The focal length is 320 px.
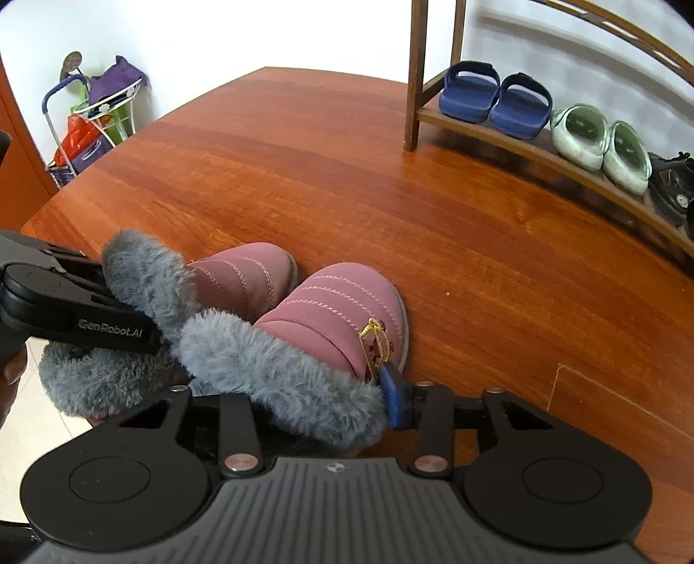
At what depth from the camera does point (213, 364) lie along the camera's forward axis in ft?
0.314

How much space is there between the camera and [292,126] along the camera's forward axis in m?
0.431

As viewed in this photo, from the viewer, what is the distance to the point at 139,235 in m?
0.140

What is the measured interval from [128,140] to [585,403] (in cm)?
77.1

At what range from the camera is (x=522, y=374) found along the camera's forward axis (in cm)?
20.4

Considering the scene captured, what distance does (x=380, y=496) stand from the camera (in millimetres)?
48

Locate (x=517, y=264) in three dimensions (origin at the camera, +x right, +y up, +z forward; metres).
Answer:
(0.165, 0.024, 0.265)

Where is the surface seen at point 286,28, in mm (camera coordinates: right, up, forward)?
(-123, 623, 575)

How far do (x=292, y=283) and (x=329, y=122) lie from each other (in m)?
0.318

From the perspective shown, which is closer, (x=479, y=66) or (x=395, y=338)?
(x=395, y=338)

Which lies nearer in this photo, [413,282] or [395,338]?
[395,338]

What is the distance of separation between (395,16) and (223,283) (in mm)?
617

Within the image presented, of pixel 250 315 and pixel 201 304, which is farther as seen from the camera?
pixel 250 315

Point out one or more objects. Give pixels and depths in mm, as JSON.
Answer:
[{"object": "wooden shoe rack", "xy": [486, 130], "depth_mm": 313}]

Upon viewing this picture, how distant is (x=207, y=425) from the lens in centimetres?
8.2

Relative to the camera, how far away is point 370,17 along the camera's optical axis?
47.5 cm

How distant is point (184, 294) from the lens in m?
0.131

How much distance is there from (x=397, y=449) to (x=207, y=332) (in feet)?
0.463
